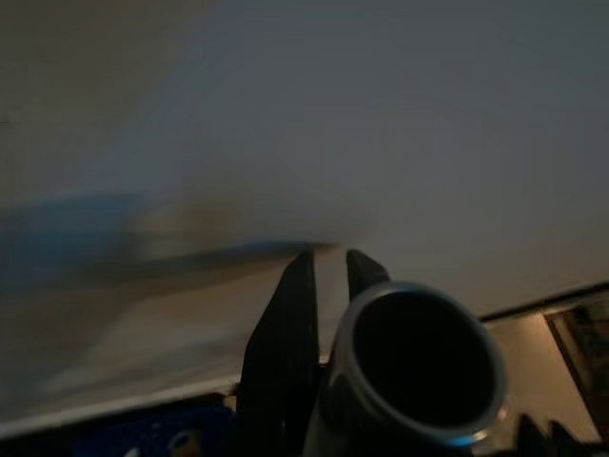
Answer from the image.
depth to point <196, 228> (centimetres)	9.3
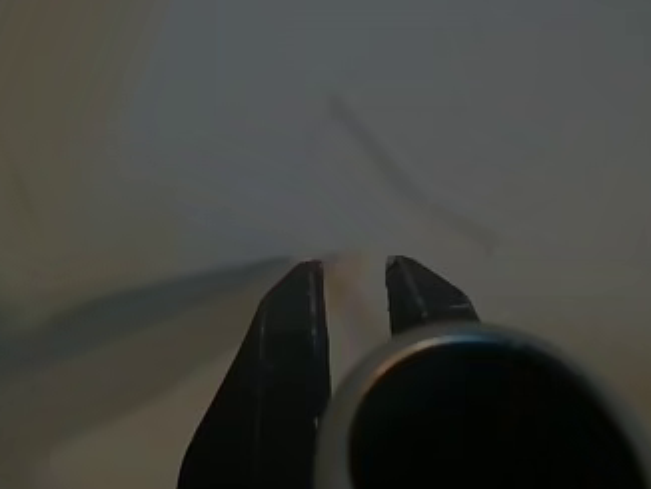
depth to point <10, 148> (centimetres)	8.7
